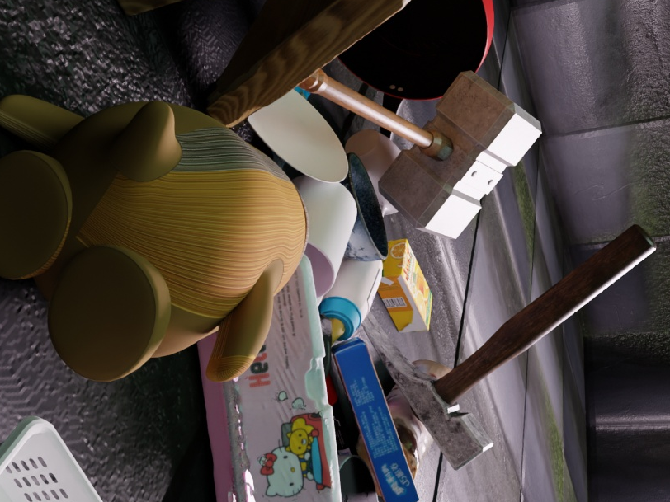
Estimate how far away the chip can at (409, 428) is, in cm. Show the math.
Opposite edges: (442, 364), (377, 495)
Real size across the line of sight ≈ 17.0 cm
Apparent size = √((442 − 377)² + (495 − 364)²) = 146 px
Focal length ≈ 760 px
Depth = focal length × real size / apparent size = 760 × 17.0 / 146 = 88.5 cm
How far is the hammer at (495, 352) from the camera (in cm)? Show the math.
Opposite edges: (397, 393), (655, 248)
Real size across the line of sight ≈ 30.3 cm
Apparent size = √((655 − 397)² + (393 − 248)²) = 296 px
Depth = focal length × real size / apparent size = 760 × 30.3 / 296 = 77.8 cm
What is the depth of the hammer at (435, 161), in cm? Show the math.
Opposite edges: (305, 79), (475, 216)
Real size across the line of sight ≈ 21.0 cm
Apparent size = √((475 − 305)² + (216 − 79)²) = 218 px
Depth = focal length × real size / apparent size = 760 × 21.0 / 218 = 73.2 cm
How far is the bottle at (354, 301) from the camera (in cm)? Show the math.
Opposite edges: (376, 260), (332, 342)
Real size across the line of sight ≈ 9.5 cm
Apparent size = √((376 − 332)² + (342 − 260)²) = 93 px
Depth = focal length × real size / apparent size = 760 × 9.5 / 93 = 77.6 cm
